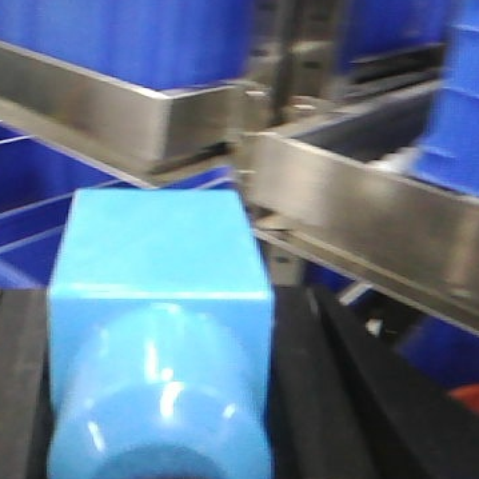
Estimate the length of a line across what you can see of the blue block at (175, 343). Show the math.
Physical span ≈ 3.2 cm
Opposite edges: (50, 343), (270, 343)
Span in the image = 270 − 50 = 220 px
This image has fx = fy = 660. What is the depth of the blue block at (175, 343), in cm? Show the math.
Depth = focal length × physical span ÷ span in the image = 660 × 3.2 ÷ 220 = 9.6 cm
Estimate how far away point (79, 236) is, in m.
0.109
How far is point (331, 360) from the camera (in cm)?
9.8
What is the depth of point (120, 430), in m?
0.081
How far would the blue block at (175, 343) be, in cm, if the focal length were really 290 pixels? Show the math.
Depth = focal length × physical span ÷ span in the image = 290 × 3.2 ÷ 220 = 4.2 cm
